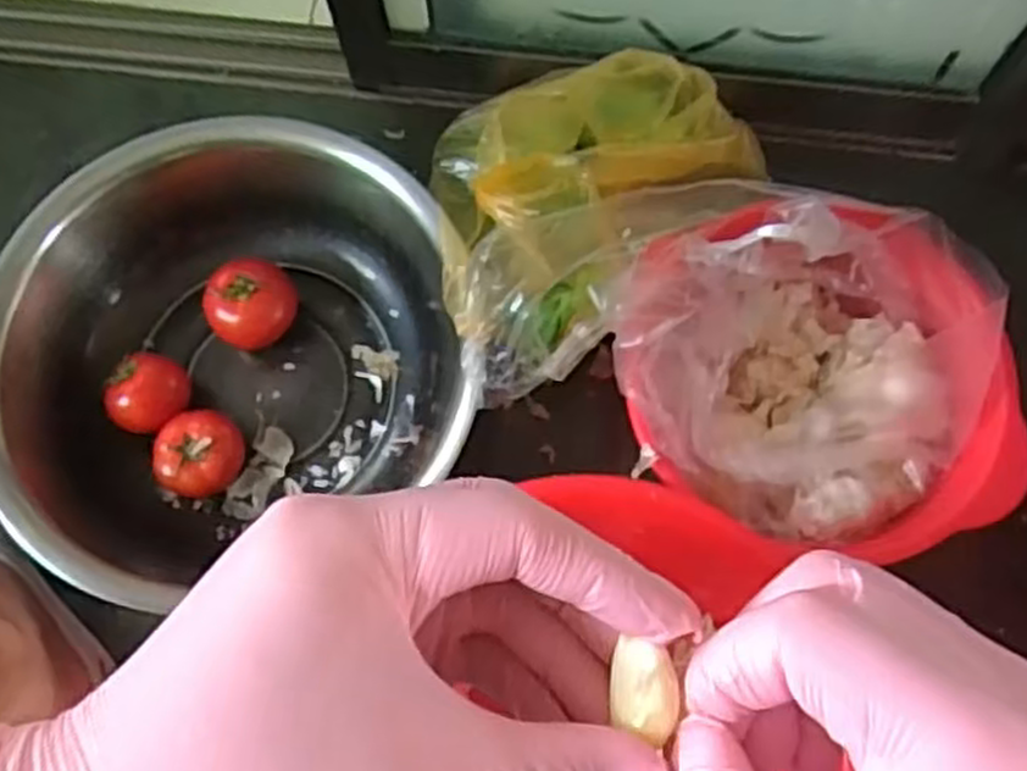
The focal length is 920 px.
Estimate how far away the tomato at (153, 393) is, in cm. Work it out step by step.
Edge pixels: (103, 393), (191, 393)
True size ≈ 7.2 cm
Size in the image = 191 − 103 = 88 px
Depth = focal length × true size / size in the image = 920 × 7.2 / 88 = 75.3 cm
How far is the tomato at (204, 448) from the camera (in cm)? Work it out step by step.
Edge pixels: (152, 454), (245, 454)
True size ≈ 7.4 cm
Size in the image = 245 − 152 = 93 px
Depth = focal length × true size / size in the image = 920 × 7.4 / 93 = 73.2 cm
